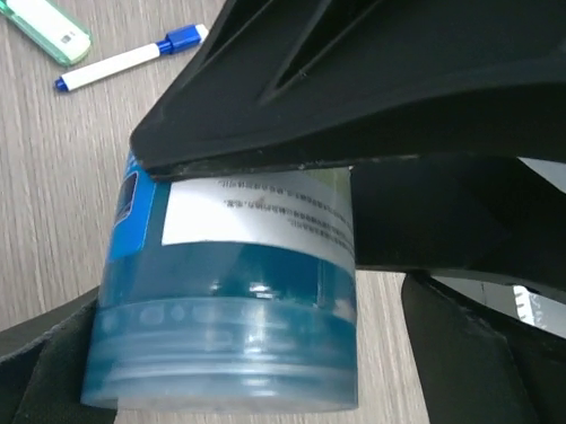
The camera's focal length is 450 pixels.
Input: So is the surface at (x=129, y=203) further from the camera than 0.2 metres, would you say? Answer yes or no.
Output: no
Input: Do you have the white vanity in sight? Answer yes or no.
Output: no
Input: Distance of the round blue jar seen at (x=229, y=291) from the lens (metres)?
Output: 0.083 metres
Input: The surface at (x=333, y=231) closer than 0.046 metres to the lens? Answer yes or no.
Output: no
